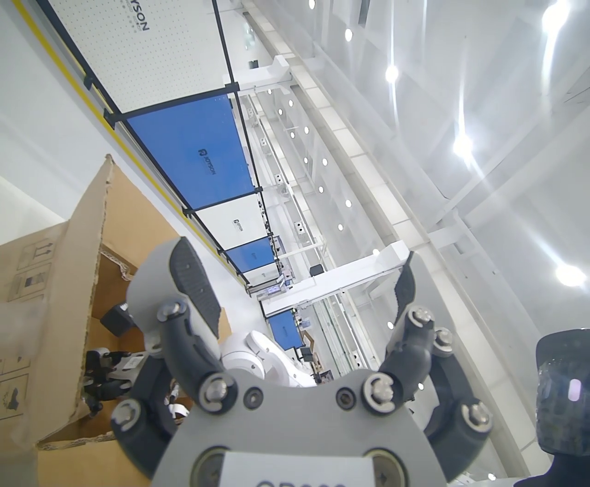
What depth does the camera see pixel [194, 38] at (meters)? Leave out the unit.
1.566
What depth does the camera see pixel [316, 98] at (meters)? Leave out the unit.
7.016
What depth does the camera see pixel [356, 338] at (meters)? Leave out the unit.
7.302
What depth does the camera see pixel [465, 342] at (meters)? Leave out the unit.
5.052
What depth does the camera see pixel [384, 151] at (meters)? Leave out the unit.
6.141
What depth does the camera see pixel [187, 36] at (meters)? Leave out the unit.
1.535
